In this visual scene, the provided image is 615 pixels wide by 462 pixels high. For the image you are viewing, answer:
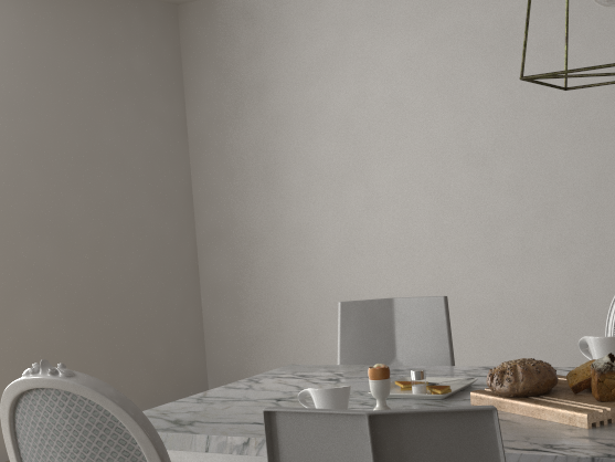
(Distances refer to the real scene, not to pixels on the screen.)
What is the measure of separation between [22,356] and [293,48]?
7.33 feet

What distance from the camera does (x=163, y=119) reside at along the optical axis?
578 centimetres

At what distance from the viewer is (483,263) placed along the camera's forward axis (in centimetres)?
502

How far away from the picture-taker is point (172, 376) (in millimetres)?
5709

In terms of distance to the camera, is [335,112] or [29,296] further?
[335,112]

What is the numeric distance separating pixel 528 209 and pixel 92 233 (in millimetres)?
2277

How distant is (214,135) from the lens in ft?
19.2

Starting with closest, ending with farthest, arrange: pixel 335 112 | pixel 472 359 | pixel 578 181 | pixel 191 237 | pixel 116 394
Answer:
pixel 116 394
pixel 578 181
pixel 472 359
pixel 335 112
pixel 191 237

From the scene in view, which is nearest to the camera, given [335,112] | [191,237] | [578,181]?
[578,181]

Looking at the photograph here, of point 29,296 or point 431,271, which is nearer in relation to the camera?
point 29,296

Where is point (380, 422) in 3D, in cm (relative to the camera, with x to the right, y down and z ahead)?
(11, 28, 143)

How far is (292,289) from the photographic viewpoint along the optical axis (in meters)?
5.63

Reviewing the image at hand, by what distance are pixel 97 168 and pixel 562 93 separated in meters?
2.45

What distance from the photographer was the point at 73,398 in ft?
5.18

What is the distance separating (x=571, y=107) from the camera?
4.74 meters

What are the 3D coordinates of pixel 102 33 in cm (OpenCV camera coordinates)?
(-112, -108, 538)

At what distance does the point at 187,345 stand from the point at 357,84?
72.7 inches

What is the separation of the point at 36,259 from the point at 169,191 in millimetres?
1112

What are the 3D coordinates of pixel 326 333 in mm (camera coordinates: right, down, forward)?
(106, 577, 5531)

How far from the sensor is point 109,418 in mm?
1568

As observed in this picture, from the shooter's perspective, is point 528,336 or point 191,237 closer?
point 528,336

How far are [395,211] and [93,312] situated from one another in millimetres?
1695

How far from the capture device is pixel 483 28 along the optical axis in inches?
195
